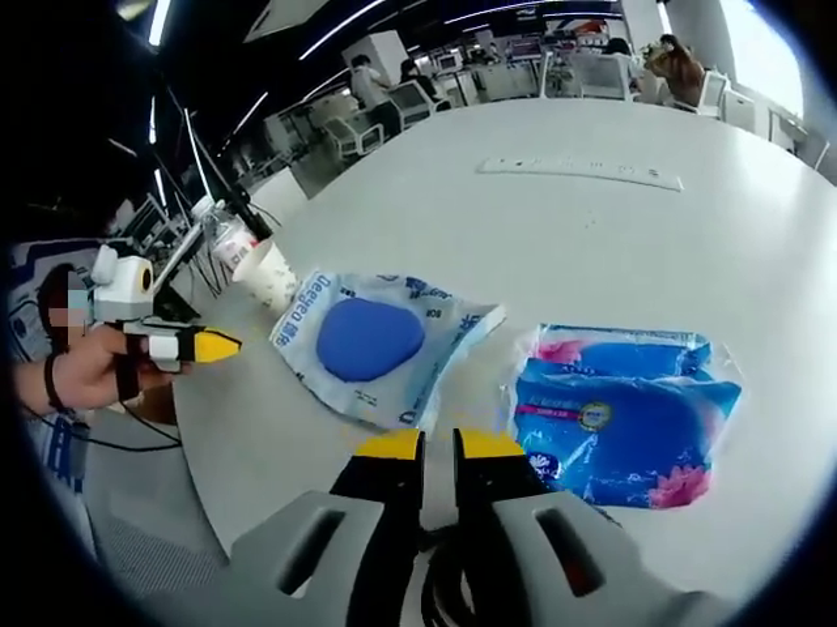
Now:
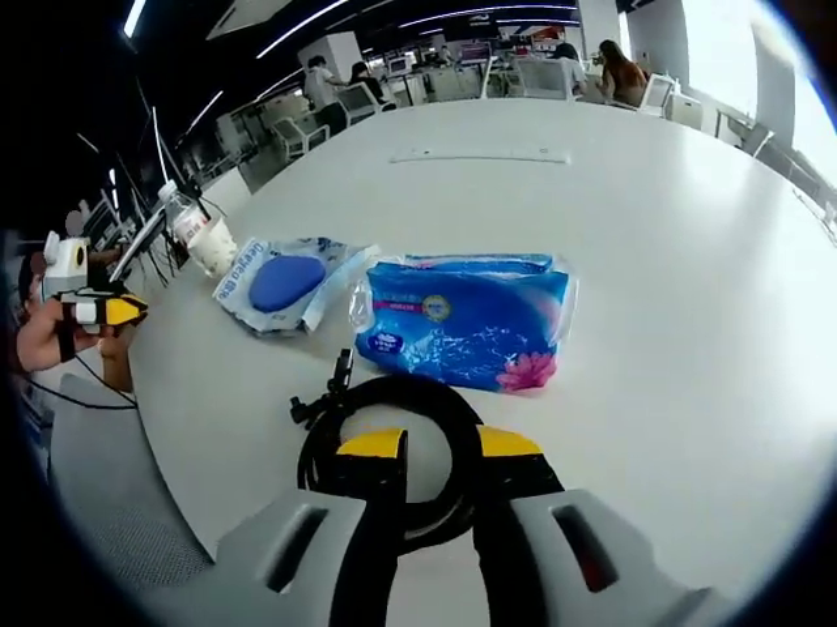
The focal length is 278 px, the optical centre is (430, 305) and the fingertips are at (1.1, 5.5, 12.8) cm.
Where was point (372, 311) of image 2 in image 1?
[514, 418]
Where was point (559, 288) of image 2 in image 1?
[727, 399]
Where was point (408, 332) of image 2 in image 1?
[561, 446]
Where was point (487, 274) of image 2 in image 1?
[659, 381]
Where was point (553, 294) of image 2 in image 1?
[719, 403]
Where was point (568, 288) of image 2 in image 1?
[738, 401]
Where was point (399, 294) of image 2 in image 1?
[552, 399]
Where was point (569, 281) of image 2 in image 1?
[741, 394]
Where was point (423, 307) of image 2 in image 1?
[578, 415]
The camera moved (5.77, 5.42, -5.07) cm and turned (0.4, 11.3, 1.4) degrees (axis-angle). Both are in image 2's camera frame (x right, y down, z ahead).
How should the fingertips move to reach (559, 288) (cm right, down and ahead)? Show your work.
In image 1: (727, 399)
Lens distortion: too large to triangulate
Depth ~ 14.7 cm
Right of the camera ~ 7.4 cm
Down from the camera ~ -1.0 cm
Offset = (right, down, depth) - fingertips = (7.4, -1.0, 14.7) - (1.1, 5.5, 12.8) = (6.3, -6.5, 1.9) cm
If I closed now, would that point be between the fingertips? no
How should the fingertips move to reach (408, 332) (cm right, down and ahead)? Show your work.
In image 1: (561, 446)
Lens distortion: too large to triangulate
Depth ~ 17.6 cm
Right of the camera = (x - centre x) * depth / focal length = (408 - 430) * 17.6 / 278 = -1.4 cm
Down from the camera = (y - centre y) * depth / focal length = (332 - 305) * 17.6 / 278 = 1.7 cm
Offset = (right, down, depth) - fingertips = (-1.4, 1.7, 17.6) - (1.1, 5.5, 12.8) = (-2.5, -3.8, 4.8) cm
If I closed now, would that point be between the fingertips? no
